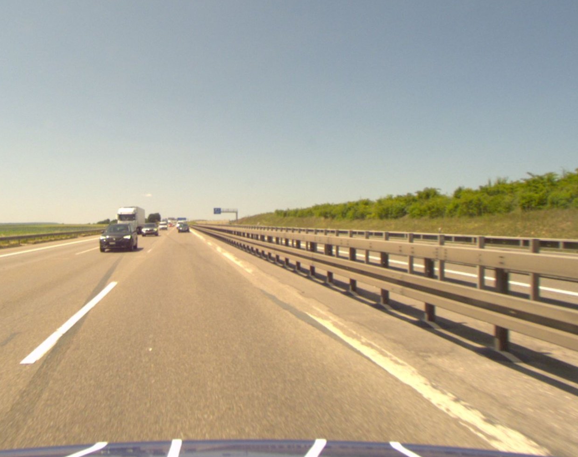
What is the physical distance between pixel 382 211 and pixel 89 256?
5514 cm

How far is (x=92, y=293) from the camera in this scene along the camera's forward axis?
9430 mm

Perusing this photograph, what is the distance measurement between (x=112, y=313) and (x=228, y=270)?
6.58 m

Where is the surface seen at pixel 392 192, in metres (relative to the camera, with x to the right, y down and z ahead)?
(15.10, -5.76, 75.43)

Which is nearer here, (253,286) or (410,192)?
(253,286)

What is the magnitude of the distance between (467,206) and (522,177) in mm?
6036

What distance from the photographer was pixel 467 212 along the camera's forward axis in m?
52.5

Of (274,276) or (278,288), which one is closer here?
(278,288)

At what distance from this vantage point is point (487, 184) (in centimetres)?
5235

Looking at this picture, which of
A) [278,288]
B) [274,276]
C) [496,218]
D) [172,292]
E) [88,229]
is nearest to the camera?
[172,292]

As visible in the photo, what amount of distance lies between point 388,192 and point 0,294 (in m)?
70.6

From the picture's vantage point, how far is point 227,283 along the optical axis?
11.2 metres

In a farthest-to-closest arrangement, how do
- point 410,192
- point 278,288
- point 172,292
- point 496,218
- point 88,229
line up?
point 410,192 → point 88,229 → point 496,218 → point 278,288 → point 172,292

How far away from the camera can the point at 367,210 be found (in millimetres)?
75682

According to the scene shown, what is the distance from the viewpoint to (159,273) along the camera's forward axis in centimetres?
1320

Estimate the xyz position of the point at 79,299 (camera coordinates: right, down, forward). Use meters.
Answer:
(-4.62, 1.59, 8.52)

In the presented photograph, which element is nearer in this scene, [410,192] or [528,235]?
[528,235]

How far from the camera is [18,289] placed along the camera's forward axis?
9655mm

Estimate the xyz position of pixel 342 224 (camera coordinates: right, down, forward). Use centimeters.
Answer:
(793, -64, 7955)

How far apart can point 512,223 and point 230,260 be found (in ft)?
111

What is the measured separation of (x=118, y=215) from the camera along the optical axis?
2156 inches

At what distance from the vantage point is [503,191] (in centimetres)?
5174

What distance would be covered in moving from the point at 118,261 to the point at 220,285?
27.1ft
